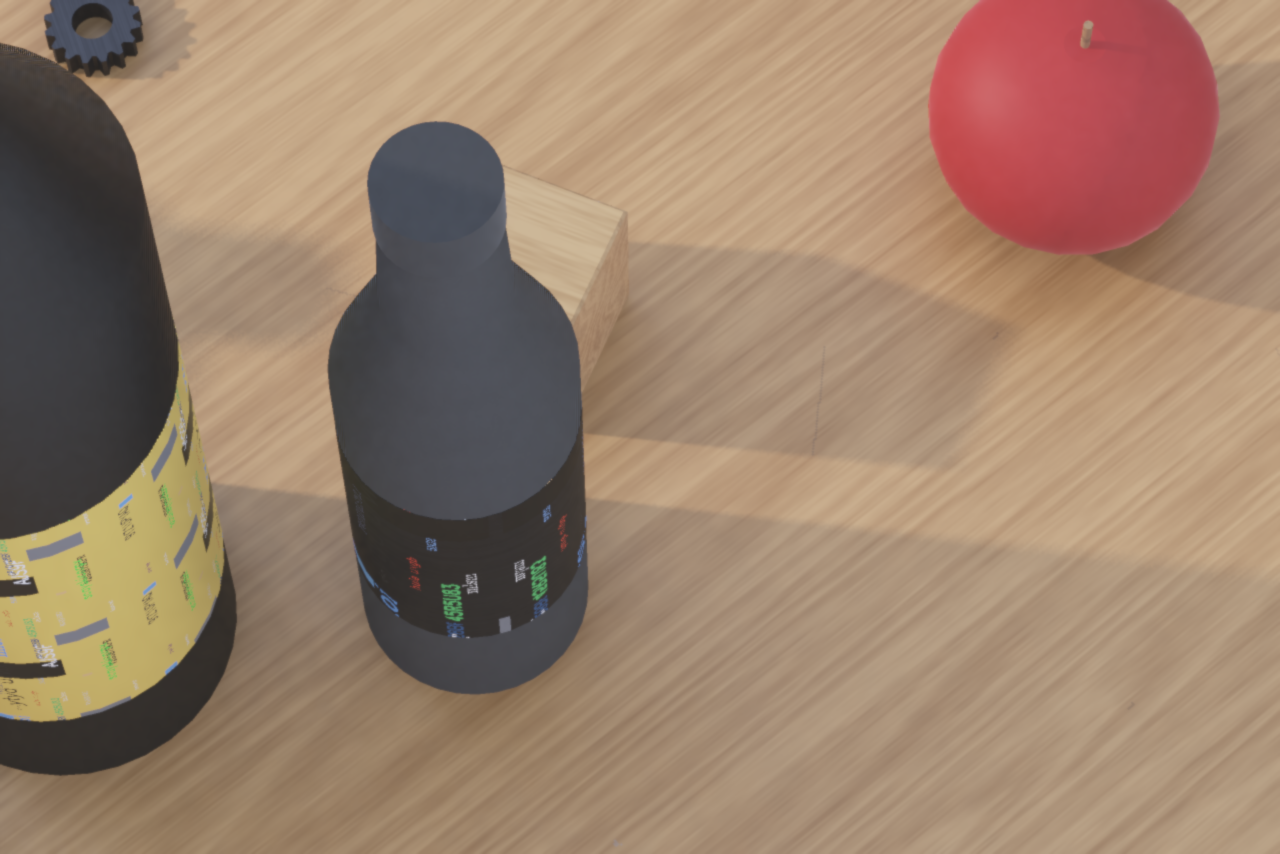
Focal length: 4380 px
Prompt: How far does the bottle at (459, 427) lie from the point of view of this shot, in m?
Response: 1.014

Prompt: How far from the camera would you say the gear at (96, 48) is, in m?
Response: 1.224

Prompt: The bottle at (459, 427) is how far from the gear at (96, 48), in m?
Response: 0.260

